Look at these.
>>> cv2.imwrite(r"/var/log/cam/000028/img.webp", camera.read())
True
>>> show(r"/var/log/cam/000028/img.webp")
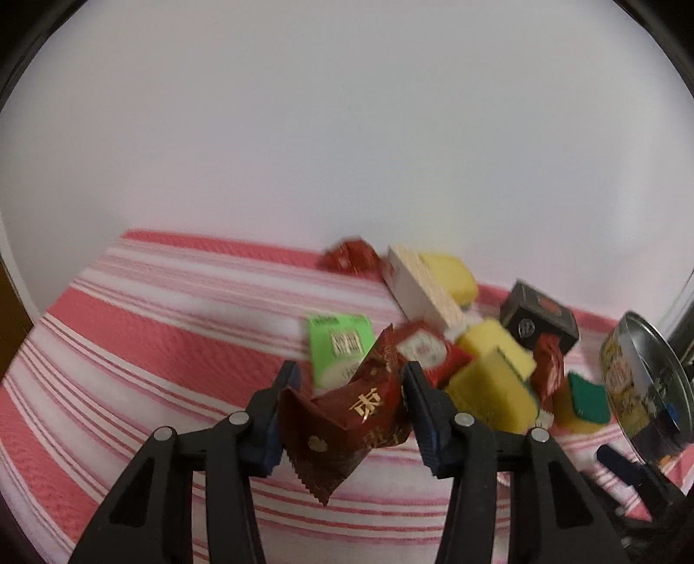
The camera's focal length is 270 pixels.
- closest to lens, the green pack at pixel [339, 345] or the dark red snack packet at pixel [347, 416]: The dark red snack packet
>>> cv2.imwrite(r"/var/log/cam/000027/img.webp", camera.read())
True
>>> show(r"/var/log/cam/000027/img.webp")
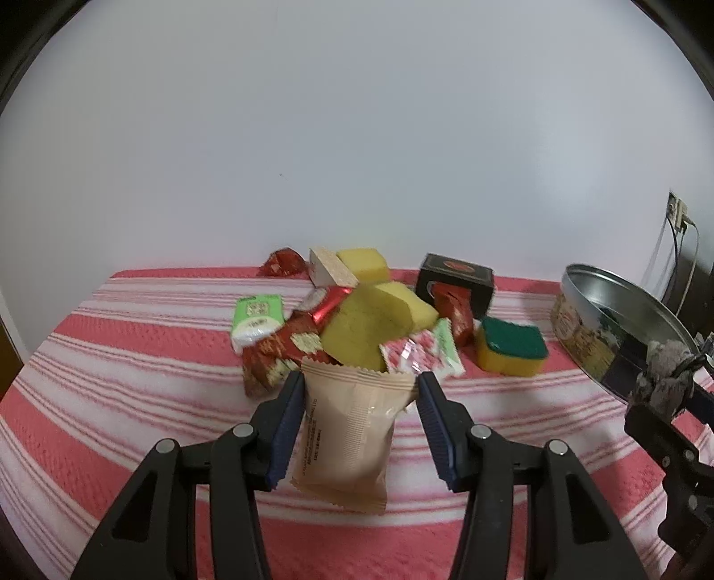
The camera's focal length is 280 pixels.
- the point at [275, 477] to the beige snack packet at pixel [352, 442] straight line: 35 mm
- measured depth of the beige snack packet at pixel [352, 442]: 95 mm
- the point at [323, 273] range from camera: 305 mm
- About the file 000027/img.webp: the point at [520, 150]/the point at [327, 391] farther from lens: The point at [520, 150]
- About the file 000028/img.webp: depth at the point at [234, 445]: 63 mm
